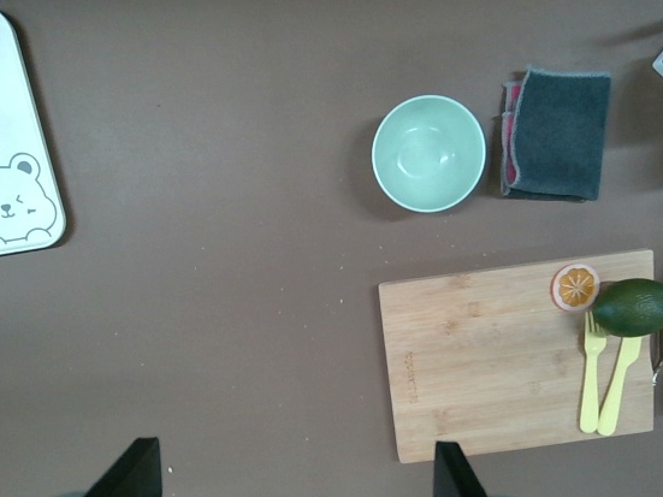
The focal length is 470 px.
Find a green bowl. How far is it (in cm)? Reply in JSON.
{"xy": [430, 138], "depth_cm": 51.9}
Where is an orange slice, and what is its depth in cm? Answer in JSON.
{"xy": [576, 283], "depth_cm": 54.9}
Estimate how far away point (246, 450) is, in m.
0.61
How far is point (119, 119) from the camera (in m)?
0.53
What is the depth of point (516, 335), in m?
0.57
